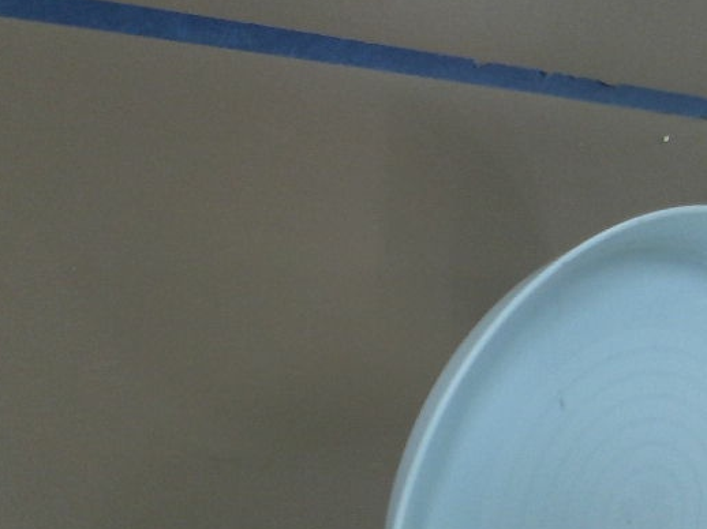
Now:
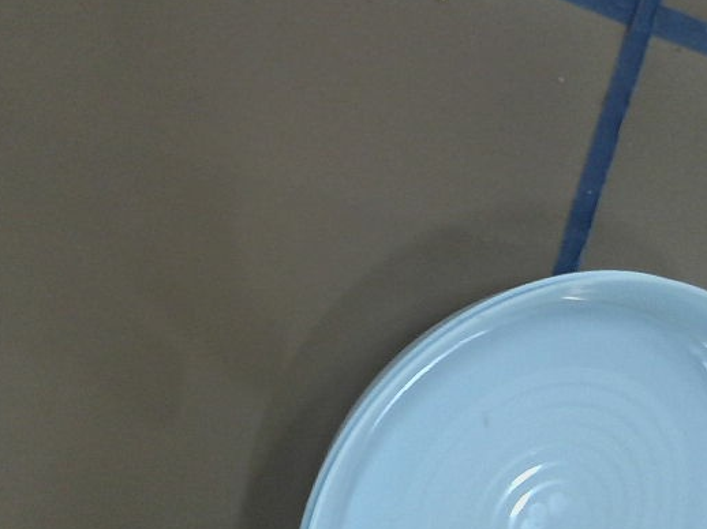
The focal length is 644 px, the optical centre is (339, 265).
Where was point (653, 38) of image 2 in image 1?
out of view
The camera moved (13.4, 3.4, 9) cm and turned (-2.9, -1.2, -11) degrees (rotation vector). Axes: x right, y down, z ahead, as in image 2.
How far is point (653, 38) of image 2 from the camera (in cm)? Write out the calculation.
In image 1: out of view, so can't triangulate
Estimated depth ≈ 21.1 cm
